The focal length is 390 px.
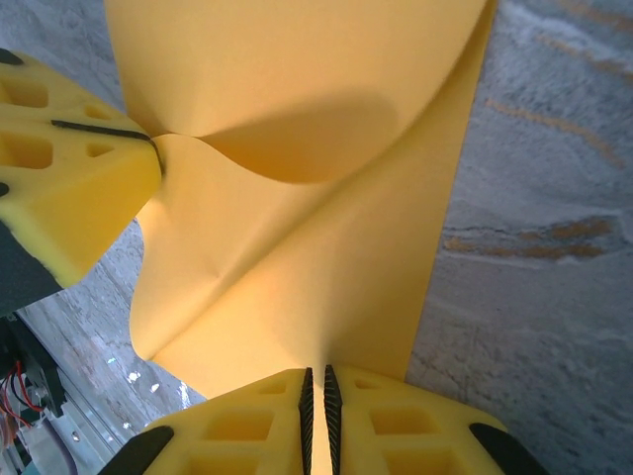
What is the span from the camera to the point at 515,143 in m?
0.05

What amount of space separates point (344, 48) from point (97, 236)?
2.91 inches

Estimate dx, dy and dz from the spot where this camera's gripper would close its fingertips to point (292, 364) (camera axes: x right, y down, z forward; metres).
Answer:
(-0.008, -0.002, 0.008)

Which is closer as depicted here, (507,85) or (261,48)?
(507,85)

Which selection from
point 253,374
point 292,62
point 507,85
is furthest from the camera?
point 253,374

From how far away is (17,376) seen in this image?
36.9cm

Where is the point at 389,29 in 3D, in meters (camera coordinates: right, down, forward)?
(0.011, -0.032, 0.059)

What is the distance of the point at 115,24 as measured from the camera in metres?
0.10

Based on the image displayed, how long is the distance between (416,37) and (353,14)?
1.2 cm

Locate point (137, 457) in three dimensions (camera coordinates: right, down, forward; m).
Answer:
(-0.026, 0.032, 0.056)

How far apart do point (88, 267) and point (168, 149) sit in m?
0.04

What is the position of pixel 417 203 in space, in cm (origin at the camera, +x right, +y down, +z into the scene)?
(1.7, -0.6, 6.5)

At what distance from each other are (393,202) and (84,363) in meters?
0.27

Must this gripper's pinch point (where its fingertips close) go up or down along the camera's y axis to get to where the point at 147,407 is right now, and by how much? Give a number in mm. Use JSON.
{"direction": "down", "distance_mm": 51}

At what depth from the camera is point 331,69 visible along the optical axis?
0.222 ft

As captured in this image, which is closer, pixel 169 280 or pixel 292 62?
pixel 292 62

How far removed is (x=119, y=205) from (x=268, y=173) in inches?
1.72

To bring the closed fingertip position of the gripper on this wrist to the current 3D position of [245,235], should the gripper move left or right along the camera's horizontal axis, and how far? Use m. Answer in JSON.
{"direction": "left", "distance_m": 0.018}

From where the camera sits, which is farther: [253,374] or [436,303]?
[253,374]

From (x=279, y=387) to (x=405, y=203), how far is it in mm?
45

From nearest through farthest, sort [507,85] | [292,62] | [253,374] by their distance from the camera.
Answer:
[507,85], [292,62], [253,374]

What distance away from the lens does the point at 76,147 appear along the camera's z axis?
0.09 metres

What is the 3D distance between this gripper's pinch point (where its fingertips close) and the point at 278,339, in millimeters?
16

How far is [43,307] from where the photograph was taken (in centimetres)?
28.4

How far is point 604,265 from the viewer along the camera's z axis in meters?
0.05

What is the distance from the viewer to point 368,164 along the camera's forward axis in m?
0.07

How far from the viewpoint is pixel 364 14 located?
0.06m
